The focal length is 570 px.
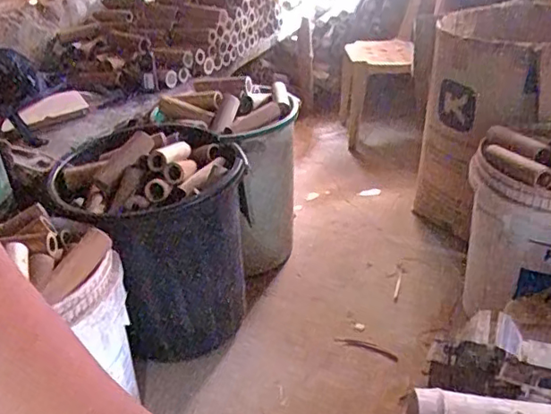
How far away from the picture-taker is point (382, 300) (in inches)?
66.75

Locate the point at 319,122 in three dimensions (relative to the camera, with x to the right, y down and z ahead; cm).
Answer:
(19.6, -37.4, 252.8)

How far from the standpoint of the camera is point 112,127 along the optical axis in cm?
168.2

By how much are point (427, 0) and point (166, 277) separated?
55.95 inches

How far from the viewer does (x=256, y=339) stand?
1.629 meters

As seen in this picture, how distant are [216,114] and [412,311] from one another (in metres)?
0.788

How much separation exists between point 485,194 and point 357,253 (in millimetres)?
626

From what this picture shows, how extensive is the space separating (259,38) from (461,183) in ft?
2.929

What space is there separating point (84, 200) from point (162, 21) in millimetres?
920

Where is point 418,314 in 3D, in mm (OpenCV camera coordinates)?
(400, 302, 1603)

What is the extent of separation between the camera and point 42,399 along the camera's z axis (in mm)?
253

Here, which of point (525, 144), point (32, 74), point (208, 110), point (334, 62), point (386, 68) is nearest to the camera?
point (525, 144)

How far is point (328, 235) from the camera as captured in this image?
203.0 cm

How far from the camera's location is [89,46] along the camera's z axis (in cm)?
199.3

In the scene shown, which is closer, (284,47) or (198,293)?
(198,293)

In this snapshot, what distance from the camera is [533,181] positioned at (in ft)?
4.111

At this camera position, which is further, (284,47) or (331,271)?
(284,47)

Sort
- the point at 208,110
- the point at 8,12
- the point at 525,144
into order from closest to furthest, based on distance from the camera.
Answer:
the point at 525,144 → the point at 208,110 → the point at 8,12

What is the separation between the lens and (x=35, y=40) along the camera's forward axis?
2007 millimetres

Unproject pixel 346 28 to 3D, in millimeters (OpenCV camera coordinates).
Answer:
(309, -776, 2483)

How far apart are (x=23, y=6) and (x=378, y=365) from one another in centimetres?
169.2

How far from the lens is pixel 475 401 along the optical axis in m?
0.937

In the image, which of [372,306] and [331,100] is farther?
[331,100]
